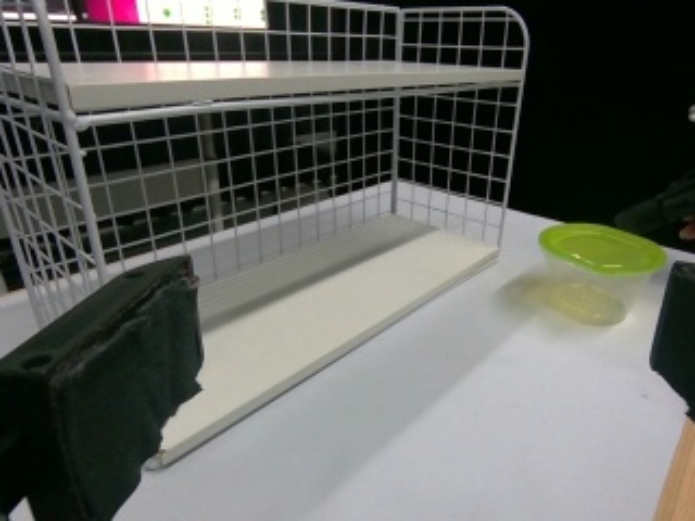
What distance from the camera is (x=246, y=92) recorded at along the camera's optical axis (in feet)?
0.766

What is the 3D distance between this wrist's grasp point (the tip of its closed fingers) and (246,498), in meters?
0.193

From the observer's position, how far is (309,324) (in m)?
0.375

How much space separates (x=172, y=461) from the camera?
27.1cm

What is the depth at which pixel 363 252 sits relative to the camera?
0.496 metres

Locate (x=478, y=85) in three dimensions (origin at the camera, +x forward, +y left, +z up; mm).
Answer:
(391, -111, 148)

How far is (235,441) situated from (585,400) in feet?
0.761

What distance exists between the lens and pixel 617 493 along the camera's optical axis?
246 mm

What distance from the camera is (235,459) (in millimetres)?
273

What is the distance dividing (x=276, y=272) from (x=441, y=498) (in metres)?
0.267

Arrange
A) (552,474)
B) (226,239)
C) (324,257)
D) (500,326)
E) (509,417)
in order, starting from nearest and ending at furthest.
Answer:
1. (552,474)
2. (509,417)
3. (500,326)
4. (324,257)
5. (226,239)

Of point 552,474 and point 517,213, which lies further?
point 517,213

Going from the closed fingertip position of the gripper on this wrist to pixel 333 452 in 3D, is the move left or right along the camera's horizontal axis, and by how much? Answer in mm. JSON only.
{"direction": "left", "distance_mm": 26}

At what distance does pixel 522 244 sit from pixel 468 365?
0.264 meters

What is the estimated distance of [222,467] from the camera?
0.878 feet

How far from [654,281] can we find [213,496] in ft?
1.518

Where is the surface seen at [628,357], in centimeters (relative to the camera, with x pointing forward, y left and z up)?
(35.5, -22.2, -7.6)

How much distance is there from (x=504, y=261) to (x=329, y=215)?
23.7 cm

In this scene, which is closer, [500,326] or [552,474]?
[552,474]

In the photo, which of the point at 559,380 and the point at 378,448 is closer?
the point at 378,448

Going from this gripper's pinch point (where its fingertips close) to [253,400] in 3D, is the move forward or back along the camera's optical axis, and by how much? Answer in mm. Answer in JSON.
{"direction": "forward", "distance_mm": 188}

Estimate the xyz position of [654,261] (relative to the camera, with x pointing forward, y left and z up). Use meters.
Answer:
(0.375, -0.257, -0.001)

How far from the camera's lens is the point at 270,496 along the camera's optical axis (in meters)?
0.250

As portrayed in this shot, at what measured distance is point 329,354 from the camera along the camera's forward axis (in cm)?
34.4

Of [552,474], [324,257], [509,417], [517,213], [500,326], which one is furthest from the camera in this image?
[517,213]

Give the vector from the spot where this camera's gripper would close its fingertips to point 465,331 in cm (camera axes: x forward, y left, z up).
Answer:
(27.7, -8.1, -5.2)

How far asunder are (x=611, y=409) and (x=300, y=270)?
287 millimetres
